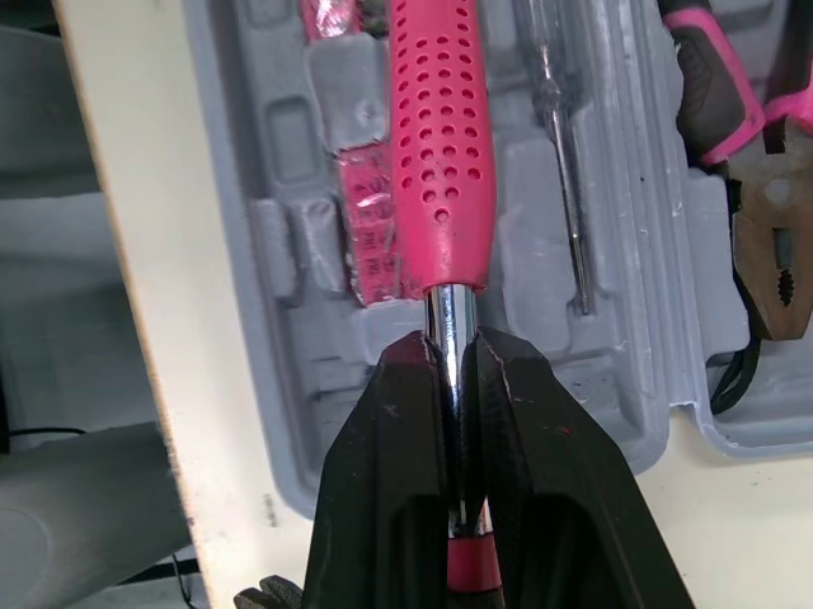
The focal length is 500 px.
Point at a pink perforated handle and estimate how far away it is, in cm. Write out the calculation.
Pixel: (445, 196)
Edge pixels: (391, 145), (490, 142)
Size in pixels = √((490 - 391)² + (145 - 142)²) = 99 px
True size ≈ 2.0 cm
Depth = focal length · true size / size in pixels = 500 · 2.0 / 99 = 10.1 cm
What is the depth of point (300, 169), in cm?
14.7
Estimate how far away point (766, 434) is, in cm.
13.8
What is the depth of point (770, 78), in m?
0.137
